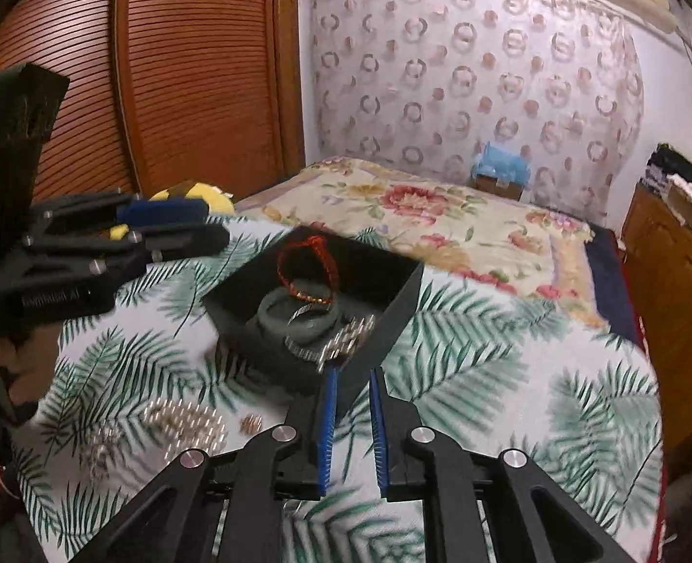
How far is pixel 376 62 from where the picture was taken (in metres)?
1.651

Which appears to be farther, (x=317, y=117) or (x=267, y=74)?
(x=317, y=117)

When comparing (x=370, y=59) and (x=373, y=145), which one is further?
(x=373, y=145)

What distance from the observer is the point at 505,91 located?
1.403m

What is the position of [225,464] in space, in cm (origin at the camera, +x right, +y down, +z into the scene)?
(-3.3, 4.9, 6.5)

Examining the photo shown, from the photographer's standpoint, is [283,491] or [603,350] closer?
[283,491]

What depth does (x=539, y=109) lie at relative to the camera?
1.346 metres

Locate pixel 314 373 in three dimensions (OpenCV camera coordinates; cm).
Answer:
(-1.8, 5.1, 16.1)

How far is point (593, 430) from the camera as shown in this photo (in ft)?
0.500

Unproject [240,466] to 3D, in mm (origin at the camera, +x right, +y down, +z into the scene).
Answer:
(-26, 45, 60)

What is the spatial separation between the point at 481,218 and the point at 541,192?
1.031 meters

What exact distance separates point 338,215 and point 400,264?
32.68 inches

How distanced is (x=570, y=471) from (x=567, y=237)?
112.7 cm

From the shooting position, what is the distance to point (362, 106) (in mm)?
1904

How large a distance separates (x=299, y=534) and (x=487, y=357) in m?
0.193

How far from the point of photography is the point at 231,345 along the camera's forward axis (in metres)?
0.226

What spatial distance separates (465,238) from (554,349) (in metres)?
0.771

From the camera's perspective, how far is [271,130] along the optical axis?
122.8 centimetres

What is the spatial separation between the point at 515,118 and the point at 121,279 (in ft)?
6.839

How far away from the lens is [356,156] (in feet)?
7.081

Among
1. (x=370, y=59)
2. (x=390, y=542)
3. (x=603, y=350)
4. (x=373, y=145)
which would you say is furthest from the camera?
(x=373, y=145)

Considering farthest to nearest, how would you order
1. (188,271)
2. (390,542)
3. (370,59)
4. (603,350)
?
(370,59) → (188,271) → (603,350) → (390,542)

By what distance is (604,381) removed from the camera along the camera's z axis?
182 mm
